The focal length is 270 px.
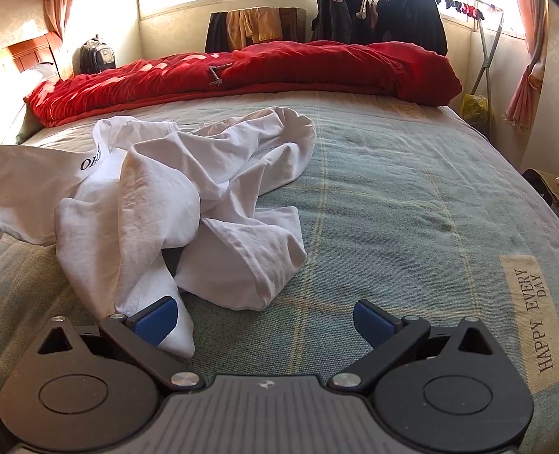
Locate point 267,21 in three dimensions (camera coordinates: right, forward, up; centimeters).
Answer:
(-6.2, 142.0, 135.2)

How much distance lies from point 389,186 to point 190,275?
257 mm

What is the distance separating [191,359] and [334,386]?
0.142m

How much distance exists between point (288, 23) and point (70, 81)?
1.389 m

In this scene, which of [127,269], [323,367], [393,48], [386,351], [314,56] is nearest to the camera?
[386,351]

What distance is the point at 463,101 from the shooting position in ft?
5.854

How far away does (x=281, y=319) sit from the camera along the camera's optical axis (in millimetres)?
192

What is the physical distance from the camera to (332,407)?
0.047 m

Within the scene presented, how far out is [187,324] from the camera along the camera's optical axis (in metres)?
0.174

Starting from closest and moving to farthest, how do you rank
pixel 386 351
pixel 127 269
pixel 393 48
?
pixel 386 351
pixel 127 269
pixel 393 48

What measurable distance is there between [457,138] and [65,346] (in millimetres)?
682

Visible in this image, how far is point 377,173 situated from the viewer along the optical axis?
35.1 centimetres

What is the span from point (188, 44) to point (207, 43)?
0.745 m

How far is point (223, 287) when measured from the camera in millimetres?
200

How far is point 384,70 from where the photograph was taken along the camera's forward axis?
0.662m

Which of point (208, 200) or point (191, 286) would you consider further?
point (208, 200)

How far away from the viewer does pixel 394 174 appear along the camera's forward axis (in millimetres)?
352

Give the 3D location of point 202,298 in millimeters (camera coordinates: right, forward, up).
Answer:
(-60, 203, -56)

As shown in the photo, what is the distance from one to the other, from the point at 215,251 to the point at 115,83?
0.960 m

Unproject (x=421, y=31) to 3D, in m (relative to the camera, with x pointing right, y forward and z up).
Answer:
(0.902, 1.211, 1.232)

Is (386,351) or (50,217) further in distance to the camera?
(50,217)

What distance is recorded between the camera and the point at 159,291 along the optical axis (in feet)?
0.491

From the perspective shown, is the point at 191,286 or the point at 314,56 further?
the point at 314,56
